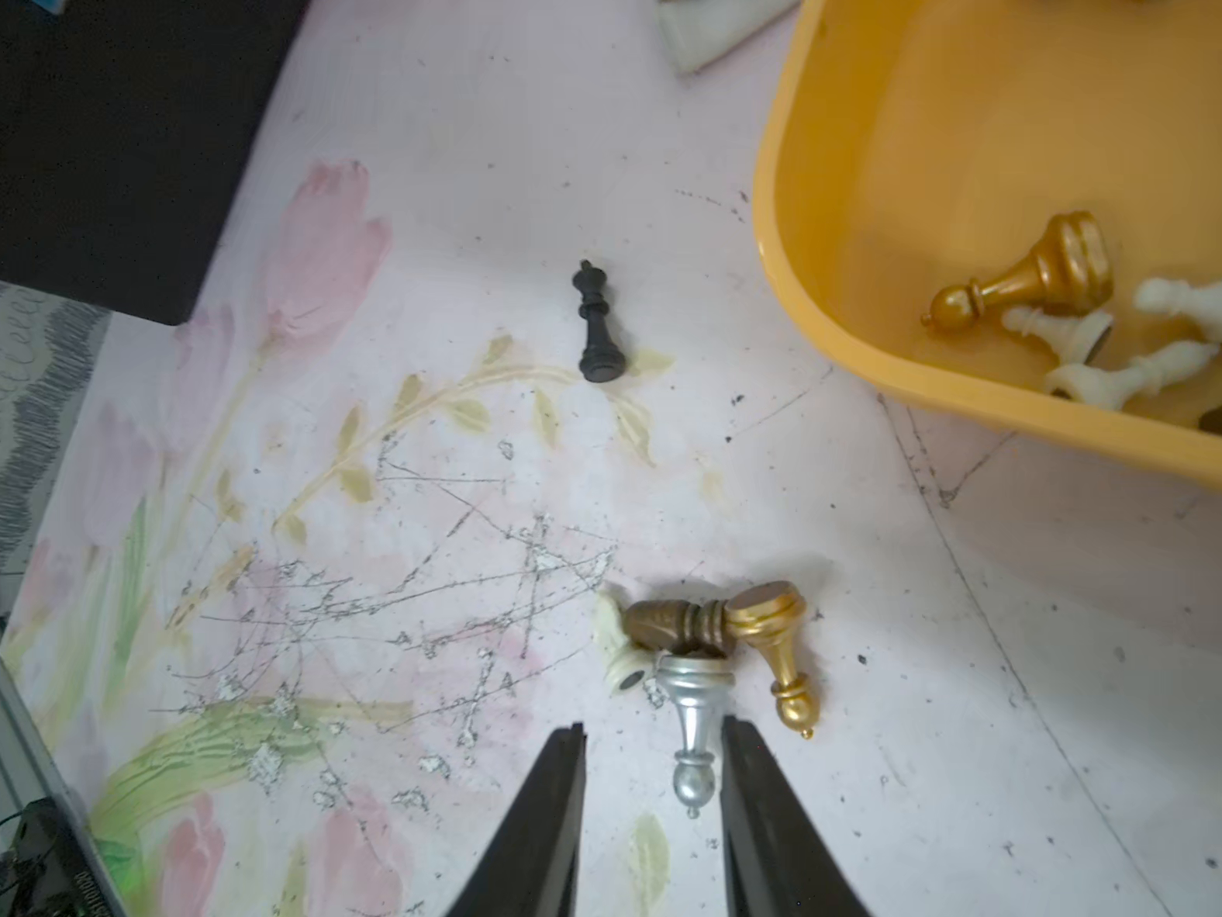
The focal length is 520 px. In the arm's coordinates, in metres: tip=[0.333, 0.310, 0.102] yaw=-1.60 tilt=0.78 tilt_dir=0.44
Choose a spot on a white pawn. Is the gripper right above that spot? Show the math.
White pawn: pixel (1104, 389)
Spot straight below the gripper: (754, 675)
Offset right in the image ≈ 0.095 m
Offset up in the image ≈ 0.072 m
Image right, in the arm's axes = (cos(yaw), sin(yaw)) = (cos(-1.60), sin(-1.60)) = (-0.029, -1.000)
Image up, in the arm's axes = (-sin(yaw), cos(yaw)) = (1.000, -0.029)
Move = offset right × image right + offset up × image up = 0.095 × (-0.029, -1.000) + 0.072 × (1.000, -0.029) = (0.069, -0.097) m
Target = tip + move = (0.333, 0.310) + (0.069, -0.097) = (0.402, 0.213) m
Distance to move = √(0.069² + (-0.097)²) = 0.119 m
Lined up (within 0.02 m)? 0.119 ≥ 0.02, so no
